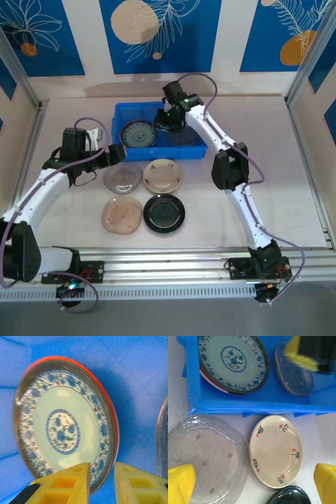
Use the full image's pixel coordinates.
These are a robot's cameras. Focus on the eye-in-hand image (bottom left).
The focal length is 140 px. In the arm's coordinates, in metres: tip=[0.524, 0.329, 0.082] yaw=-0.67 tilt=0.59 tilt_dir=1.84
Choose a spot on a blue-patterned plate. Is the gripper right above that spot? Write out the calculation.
Blue-patterned plate: pixel (64, 427)
Where the gripper would land: (119, 454)
Offset right in the picture ≈ -0.068 m
Offset up in the picture ≈ 0.017 m
Picture right, in the arm's axes = (cos(yaw), sin(yaw)) = (cos(-0.67), sin(-0.67)) = (0.784, -0.621)
Picture up, in the arm's axes = (-sin(yaw), cos(yaw)) = (0.621, 0.784)
Move = offset right × picture right + offset up × picture up = -0.068 × (0.784, -0.621) + 0.017 × (0.621, 0.784) = (-0.043, 0.056) m
New position = tip + move = (0.524, 0.329) + (-0.043, 0.056) = (0.481, 0.385) m
Distance to move = √((-0.043)² + 0.056²) = 0.071 m
Lined up (within 0.02 m)? 0.071 ≥ 0.02, so no
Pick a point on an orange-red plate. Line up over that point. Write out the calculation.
Orange-red plate: pixel (111, 407)
Where the gripper would land: (119, 454)
Offset right in the picture ≈ -0.005 m
Offset up in the picture ≈ 0.040 m
Picture right, in the arm's axes = (cos(yaw), sin(yaw)) = (cos(-0.67), sin(-0.67)) = (0.784, -0.621)
Picture up, in the arm's axes = (-sin(yaw), cos(yaw)) = (0.621, 0.784)
Move = offset right × picture right + offset up × picture up = -0.005 × (0.784, -0.621) + 0.040 × (0.621, 0.784) = (0.021, 0.034) m
New position = tip + move = (0.524, 0.329) + (0.021, 0.034) = (0.545, 0.363) m
Distance to move = √(0.021² + 0.034²) = 0.040 m
Lined up before the move (within 0.02 m)? 0.040 ≥ 0.02, so no
